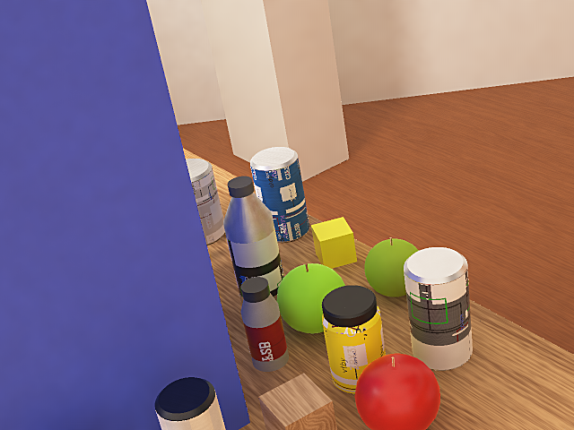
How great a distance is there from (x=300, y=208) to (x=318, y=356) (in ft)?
0.877

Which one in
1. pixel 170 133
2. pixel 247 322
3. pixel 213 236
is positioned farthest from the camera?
pixel 213 236

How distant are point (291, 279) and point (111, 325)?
27.4cm

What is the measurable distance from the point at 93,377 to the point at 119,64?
280mm

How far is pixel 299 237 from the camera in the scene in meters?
1.166

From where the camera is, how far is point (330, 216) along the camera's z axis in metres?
2.784

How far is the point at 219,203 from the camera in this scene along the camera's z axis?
1192 mm

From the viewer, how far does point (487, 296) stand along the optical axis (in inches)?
89.36

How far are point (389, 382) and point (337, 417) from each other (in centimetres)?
10.1

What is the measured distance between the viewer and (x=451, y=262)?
0.850m

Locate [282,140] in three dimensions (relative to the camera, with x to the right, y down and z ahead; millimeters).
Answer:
(-14, -265, 2943)

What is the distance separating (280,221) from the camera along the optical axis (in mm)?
1147

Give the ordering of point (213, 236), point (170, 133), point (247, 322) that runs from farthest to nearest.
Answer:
point (213, 236), point (247, 322), point (170, 133)

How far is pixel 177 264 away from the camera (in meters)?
0.752

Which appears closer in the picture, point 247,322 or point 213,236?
point 247,322

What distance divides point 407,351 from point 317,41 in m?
2.068

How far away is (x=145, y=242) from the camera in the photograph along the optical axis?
72.6 centimetres

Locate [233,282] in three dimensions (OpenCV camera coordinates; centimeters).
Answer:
(-7.1, 9.0, 110.4)

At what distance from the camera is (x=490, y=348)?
910 mm

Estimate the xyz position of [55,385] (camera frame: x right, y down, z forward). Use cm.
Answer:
(-20.0, 14.7, 72.6)

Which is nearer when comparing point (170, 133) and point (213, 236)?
point (170, 133)

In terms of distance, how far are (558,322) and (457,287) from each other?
1.411 metres
